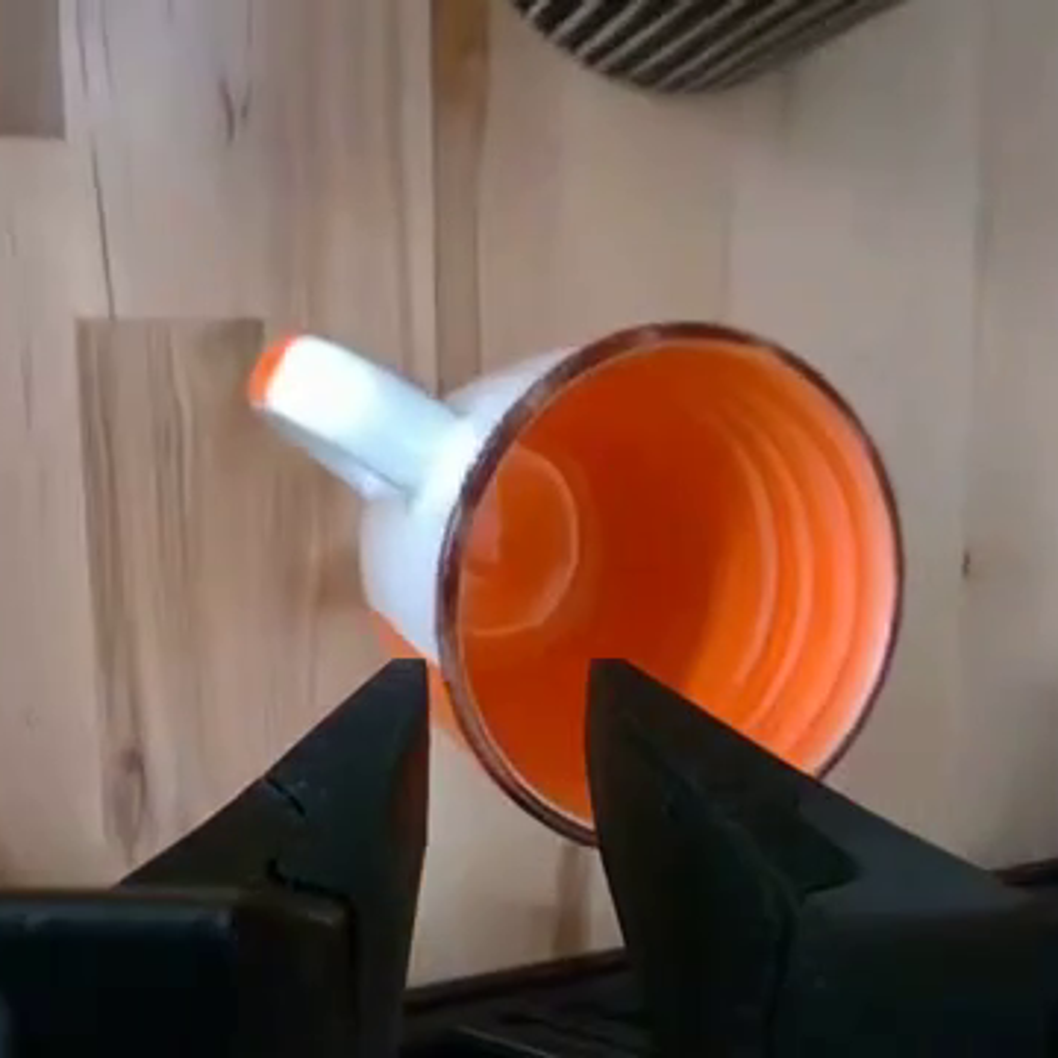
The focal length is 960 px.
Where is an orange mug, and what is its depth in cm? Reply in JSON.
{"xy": [553, 504], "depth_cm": 23.8}
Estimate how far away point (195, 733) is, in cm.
23.7
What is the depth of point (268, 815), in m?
0.068
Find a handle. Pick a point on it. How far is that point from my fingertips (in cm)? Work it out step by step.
Where the fingertips would meet: pixel (521, 705), depth ≈ 11.0 cm
Handle: pixel (330, 398), depth ≈ 15.6 cm
Forward = object depth − fingertip depth = 15.6 − 11.0 = 4.6 cm
Right of the fingertips ≈ -2.7 cm
Down from the fingertips ≈ -4.2 cm
Total distance = √(forward² + right² + down²) = √(4.6² + (-2.7)² + (-4.2)²) = 6.8 cm
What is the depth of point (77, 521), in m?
0.224
